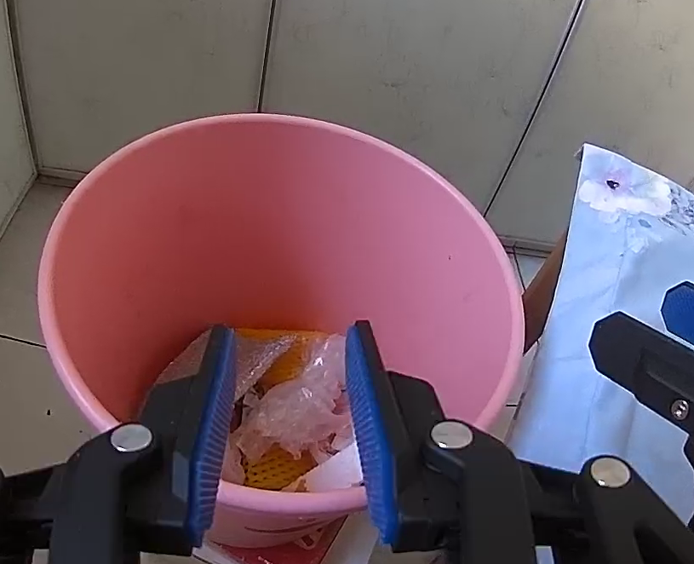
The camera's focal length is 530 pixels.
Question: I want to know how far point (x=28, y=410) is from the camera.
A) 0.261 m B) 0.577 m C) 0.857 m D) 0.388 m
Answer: B) 0.577 m

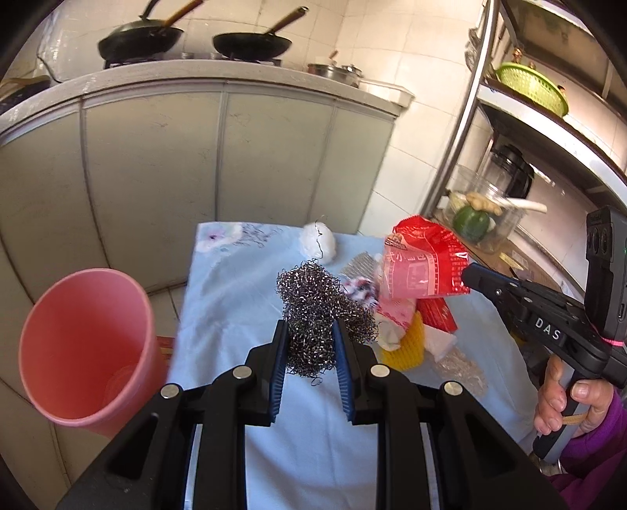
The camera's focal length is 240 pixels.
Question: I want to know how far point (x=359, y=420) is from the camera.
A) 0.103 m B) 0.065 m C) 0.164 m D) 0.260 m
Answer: B) 0.065 m

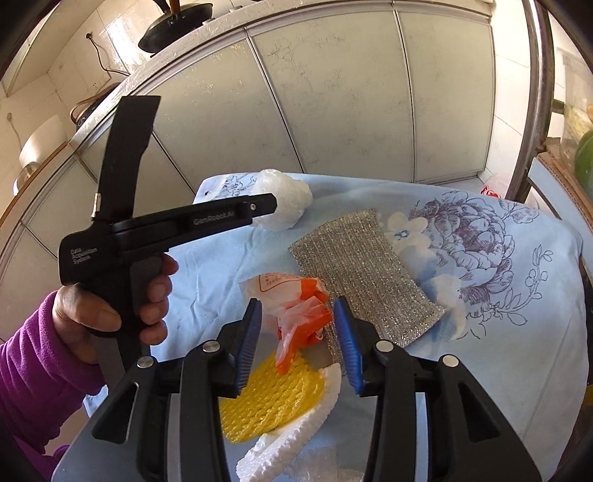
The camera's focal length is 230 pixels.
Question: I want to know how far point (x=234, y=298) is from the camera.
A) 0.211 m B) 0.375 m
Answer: A) 0.211 m

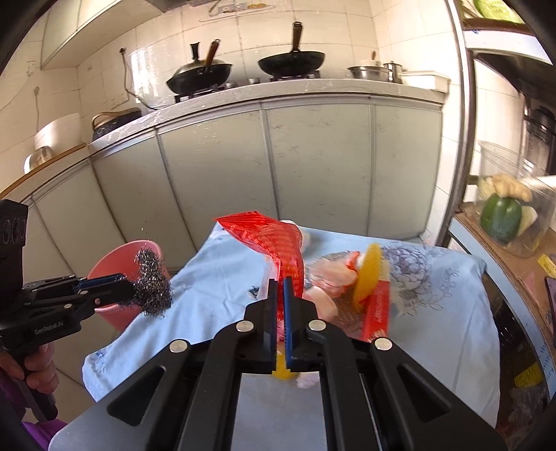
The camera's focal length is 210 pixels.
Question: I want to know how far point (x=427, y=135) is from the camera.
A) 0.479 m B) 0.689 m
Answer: B) 0.689 m

